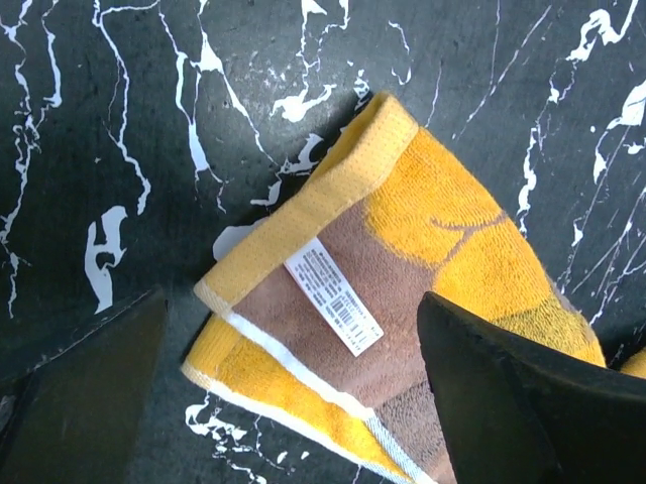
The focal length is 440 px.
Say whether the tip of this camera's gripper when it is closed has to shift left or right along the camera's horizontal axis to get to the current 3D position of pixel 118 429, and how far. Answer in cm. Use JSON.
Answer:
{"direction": "left", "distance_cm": 4.1}

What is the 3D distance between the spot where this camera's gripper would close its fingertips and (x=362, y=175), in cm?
5.0

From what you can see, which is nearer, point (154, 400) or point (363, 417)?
point (154, 400)

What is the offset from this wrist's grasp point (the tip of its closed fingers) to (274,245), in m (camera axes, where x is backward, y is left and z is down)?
(-0.006, 0.006, -0.019)

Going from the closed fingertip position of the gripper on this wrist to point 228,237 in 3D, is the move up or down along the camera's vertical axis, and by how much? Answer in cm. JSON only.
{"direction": "up", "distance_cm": 2.2}

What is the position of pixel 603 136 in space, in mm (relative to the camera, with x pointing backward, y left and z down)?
(-206, -127, -48)

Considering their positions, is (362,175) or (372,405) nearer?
(362,175)

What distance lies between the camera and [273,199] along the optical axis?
16.8cm

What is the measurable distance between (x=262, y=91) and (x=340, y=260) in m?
0.07

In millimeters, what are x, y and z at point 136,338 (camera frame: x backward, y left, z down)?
(-119, 53, 27)

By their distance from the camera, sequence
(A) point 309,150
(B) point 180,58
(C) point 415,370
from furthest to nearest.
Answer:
(C) point 415,370 > (A) point 309,150 > (B) point 180,58

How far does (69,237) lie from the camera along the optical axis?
0.15m

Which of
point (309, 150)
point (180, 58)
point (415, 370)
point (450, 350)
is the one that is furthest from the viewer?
point (415, 370)

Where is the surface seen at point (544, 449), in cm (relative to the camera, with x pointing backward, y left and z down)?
(-7.4, -3.7, 3.5)

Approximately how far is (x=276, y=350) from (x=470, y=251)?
3.53 inches

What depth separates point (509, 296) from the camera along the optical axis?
19.8cm

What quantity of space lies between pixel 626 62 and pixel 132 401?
0.773 ft

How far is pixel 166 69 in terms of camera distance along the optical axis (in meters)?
0.14

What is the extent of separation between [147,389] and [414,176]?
0.12 metres

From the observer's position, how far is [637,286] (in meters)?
0.25

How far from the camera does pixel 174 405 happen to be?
7.22 inches

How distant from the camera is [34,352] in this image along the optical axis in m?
0.09

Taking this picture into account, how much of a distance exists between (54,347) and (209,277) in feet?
0.23

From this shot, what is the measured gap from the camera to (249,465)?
0.676 ft

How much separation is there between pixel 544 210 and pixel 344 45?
0.399 feet

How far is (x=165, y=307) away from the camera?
0.480ft
